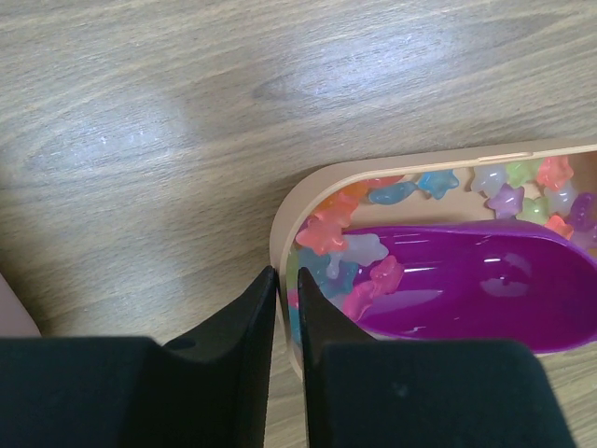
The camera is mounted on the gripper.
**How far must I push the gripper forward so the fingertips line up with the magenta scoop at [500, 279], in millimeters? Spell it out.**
Nine millimetres.

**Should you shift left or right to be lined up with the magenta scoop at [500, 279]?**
Right.

